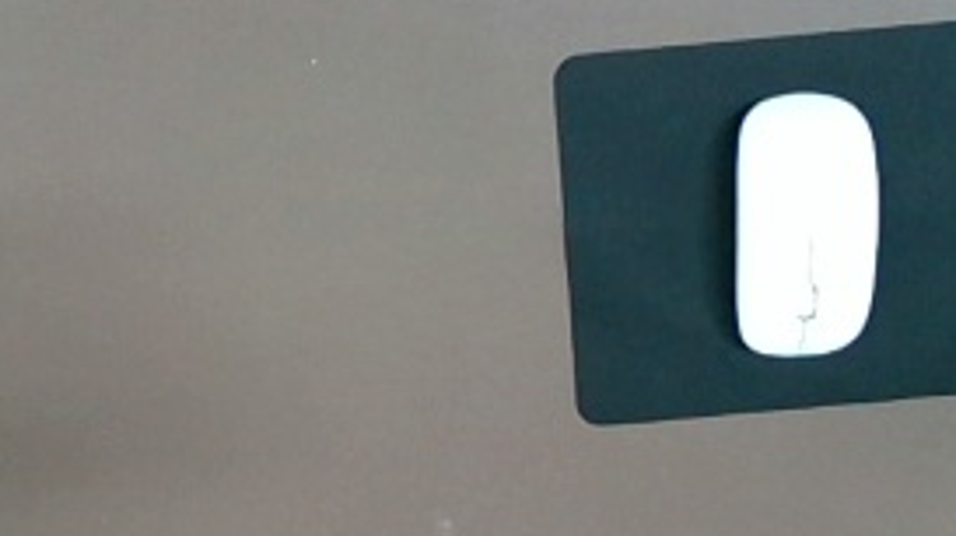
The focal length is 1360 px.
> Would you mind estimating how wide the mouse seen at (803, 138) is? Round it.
6cm
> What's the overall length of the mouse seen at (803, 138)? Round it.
11cm
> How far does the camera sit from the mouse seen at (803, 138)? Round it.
56cm
